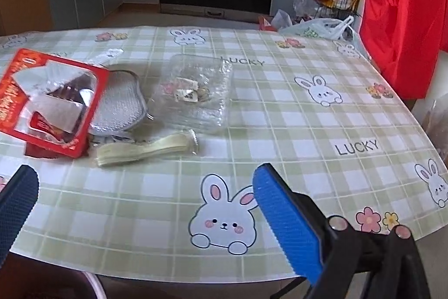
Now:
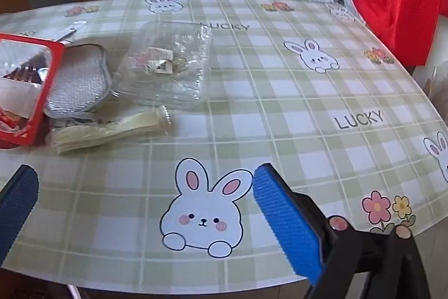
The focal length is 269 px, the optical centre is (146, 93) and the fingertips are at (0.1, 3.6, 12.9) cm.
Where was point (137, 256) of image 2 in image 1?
[170, 252]
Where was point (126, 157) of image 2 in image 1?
[159, 171]
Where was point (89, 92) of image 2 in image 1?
[127, 114]
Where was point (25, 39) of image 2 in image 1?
[70, 61]
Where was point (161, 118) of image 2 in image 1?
[190, 140]
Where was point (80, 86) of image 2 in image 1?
[118, 108]
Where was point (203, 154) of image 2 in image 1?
[224, 171]
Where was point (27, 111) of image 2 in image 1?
[69, 126]
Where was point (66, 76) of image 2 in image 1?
[104, 98]
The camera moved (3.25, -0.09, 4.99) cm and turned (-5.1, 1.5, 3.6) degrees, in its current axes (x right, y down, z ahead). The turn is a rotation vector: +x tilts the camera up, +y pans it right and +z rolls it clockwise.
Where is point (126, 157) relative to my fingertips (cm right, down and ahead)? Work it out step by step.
Same point in image 1: (159, 171)
Lens distortion: small
Corrected for the turn = (159, 171) rotated by (5.1, -1.5, -3.6) degrees = (156, 145)
Parallax in x = 156 - 126 = 30 px
Pixels from centre = 156 - 146 = 10 px
Depth = (focal length * move right - pixels from centre * move ahead) / parallax = (269 * 3.25 - 10 * 4.99) / 30 = (874.25 - 49.9) / 30 = 824.35 / 30 = 27.5 cm
Right of the camera: about -2.1 cm
Down from the camera: about 6.7 cm
Offset = (right, down, depth) - fingertips = (-2.1, 6.7, 27.5) - (0.1, 3.6, 12.9) = (-2.2, 3.1, 14.6) cm
If I closed now, would that point be between the fingertips? no
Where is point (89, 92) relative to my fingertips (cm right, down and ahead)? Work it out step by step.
Same point in image 1: (127, 114)
Lens distortion: small
Corrected for the turn = (127, 114) rotated by (5.1, -1.5, -3.6) degrees = (121, 91)
Parallax in x = 121 - 89 = 32 px
Pixels from centre = 121 - 146 = -25 px
Depth = (focal length * move right - pixels from centre * move ahead) / parallax = (269 * 3.25 - (-25) * 4.99) / 32 = (874.25 - (-124.75)) / 32 = 999 / 32 = 31.2 cm
Right of the camera = (x - centre x) * depth / focal length = (89 - 146) * 31.2 / 269 = -6.6 cm
Down from the camera = (y - centre y) * depth / focal length = (92 - 93) * 31.2 / 269 = -0.1 cm
Offset = (right, down, depth) - fingertips = (-6.6, -0.1, 31.2) - (0.1, 3.6, 12.9) = (-6.7, -3.7, 18.3) cm
If I closed now, would that point be between the fingertips? no
